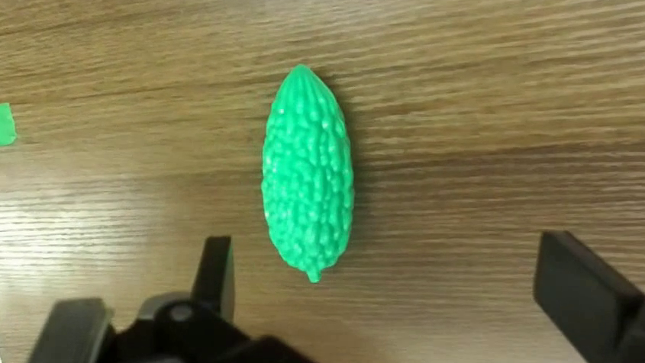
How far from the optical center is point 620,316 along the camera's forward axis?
12.9 cm

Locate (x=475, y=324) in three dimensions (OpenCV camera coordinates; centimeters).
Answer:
(7.5, 7.0, 27.7)

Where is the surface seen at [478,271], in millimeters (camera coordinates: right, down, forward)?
(74, 43, 270)

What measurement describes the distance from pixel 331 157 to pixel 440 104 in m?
0.05

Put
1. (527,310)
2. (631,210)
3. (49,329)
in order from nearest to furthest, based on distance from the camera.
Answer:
(49,329)
(631,210)
(527,310)

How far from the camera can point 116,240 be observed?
12.22 inches

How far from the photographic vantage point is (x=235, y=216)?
0.953ft

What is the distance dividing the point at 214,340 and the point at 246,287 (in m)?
0.20

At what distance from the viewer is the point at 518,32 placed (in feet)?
0.79

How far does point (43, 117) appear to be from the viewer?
30.0 cm

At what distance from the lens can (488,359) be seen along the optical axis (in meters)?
0.28

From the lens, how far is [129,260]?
0.31 meters

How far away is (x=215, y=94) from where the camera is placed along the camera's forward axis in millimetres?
276

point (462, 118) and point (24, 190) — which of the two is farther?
point (24, 190)

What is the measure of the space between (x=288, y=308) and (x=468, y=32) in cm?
16.3

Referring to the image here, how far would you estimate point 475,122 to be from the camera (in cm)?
25.3

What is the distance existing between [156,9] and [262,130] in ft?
0.26

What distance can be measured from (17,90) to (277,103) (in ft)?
0.51

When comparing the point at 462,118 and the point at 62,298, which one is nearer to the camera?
the point at 462,118

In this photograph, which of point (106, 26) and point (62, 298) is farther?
point (62, 298)

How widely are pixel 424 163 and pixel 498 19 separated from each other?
68 millimetres

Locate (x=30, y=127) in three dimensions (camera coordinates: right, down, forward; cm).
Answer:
(-16.2, -3.0, 30.4)

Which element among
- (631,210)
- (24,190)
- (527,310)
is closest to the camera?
(631,210)
